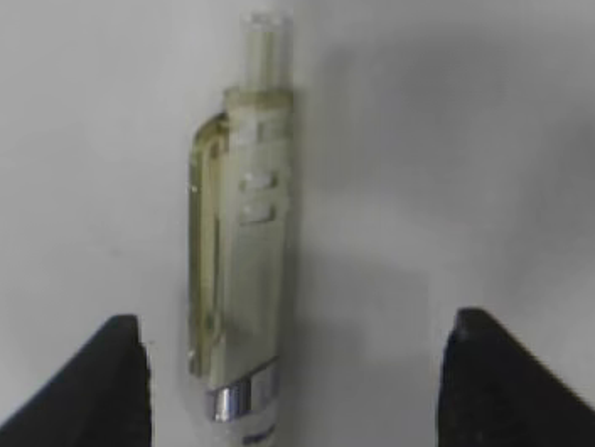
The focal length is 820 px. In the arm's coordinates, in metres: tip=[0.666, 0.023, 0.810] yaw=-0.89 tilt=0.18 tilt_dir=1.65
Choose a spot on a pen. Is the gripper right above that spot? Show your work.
Pen: pixel (241, 344)
Where the gripper would land: (300, 288)
Offset right in the image: about -0.008 m
Offset up in the image: about -0.005 m
Image right, in the arm's axes = (cos(yaw), sin(yaw)) = (cos(-0.89), sin(-0.89)) = (0.629, -0.777)
Image up, in the arm's axes = (-sin(yaw), cos(yaw)) = (0.777, 0.629)
Move = offset right * image right + offset up * image up = -0.008 * (0.629, -0.777) + (-0.005) * (0.777, 0.629) = (-0.009, 0.003) m
Target = tip + move = (0.666, 0.023) + (-0.009, 0.003) = (0.657, 0.026) m
Length of the move = sqrt((-0.009)^2 + 0.003^2) = 0.009 m
Lined up (within 0.02 m)? 0.009 < 0.02, so yes
